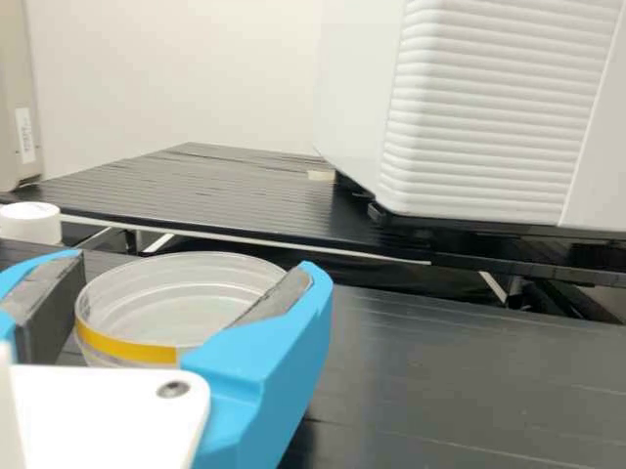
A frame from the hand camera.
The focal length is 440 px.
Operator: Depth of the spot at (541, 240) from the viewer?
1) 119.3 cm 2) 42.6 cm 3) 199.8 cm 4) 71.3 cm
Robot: 2) 42.6 cm
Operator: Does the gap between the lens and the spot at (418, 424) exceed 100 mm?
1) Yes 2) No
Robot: 1) Yes
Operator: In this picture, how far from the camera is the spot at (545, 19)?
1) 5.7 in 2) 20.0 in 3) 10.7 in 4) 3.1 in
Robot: 3) 10.7 in
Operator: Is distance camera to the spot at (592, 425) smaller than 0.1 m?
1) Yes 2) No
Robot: 2) No
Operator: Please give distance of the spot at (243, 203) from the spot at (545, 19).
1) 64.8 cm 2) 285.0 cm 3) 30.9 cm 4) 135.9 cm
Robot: 3) 30.9 cm
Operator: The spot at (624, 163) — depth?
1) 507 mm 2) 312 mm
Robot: 2) 312 mm
